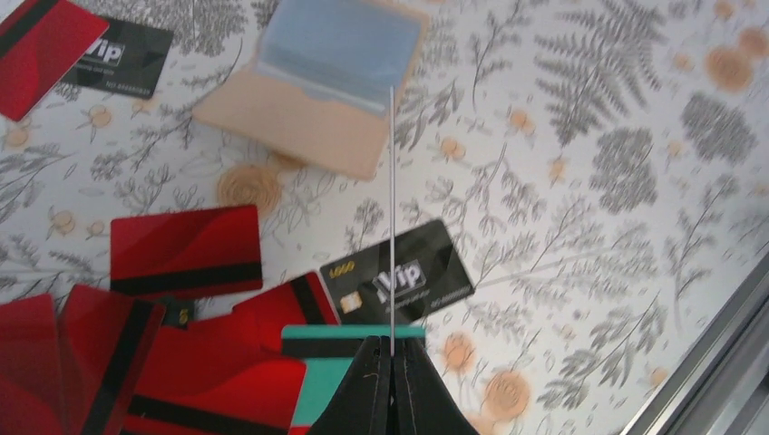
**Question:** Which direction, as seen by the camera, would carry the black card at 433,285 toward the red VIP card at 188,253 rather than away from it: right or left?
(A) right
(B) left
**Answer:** B

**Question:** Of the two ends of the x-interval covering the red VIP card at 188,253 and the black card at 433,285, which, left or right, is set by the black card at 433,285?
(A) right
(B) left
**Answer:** A

